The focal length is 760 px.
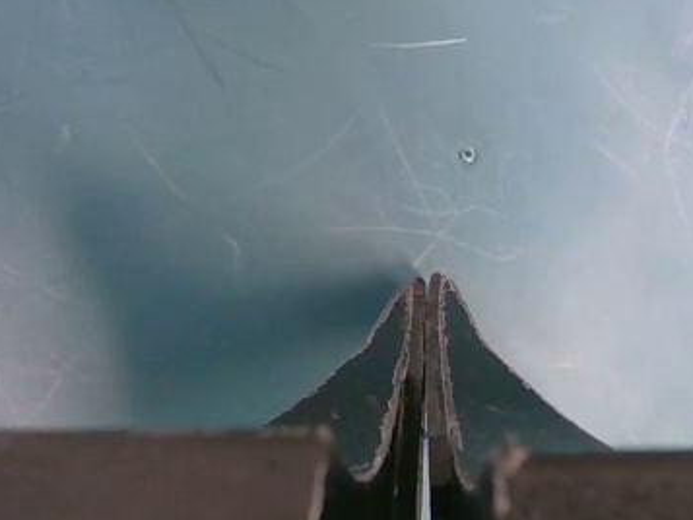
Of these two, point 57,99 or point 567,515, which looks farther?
point 57,99

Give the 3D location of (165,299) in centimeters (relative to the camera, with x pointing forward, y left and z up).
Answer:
(14.0, 3.1, -0.7)

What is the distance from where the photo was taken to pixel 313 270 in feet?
0.478

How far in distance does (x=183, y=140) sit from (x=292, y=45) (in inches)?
1.04

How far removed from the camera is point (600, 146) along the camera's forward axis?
157mm

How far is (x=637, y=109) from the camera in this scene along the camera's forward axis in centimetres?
15.9

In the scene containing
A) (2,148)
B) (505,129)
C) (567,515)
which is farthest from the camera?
(505,129)

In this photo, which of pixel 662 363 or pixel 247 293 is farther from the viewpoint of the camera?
pixel 662 363

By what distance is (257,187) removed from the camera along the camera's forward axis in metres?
0.142

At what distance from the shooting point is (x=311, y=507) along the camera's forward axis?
0.119ft

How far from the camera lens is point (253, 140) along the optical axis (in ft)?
0.461

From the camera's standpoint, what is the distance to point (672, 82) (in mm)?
160

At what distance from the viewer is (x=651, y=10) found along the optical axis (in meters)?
0.157

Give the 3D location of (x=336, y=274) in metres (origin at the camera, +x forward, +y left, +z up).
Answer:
(0.147, 0.002, -0.003)

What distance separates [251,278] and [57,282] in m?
0.032

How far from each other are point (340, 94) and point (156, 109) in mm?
33

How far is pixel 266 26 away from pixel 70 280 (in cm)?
5.6

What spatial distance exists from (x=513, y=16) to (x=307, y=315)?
73 mm

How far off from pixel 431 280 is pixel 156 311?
0.161 ft

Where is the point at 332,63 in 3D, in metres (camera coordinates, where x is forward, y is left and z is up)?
(0.142, 0.002, 0.037)

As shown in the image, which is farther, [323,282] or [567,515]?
[323,282]

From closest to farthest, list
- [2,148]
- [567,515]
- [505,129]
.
[567,515]
[2,148]
[505,129]

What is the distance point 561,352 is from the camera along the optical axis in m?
0.160
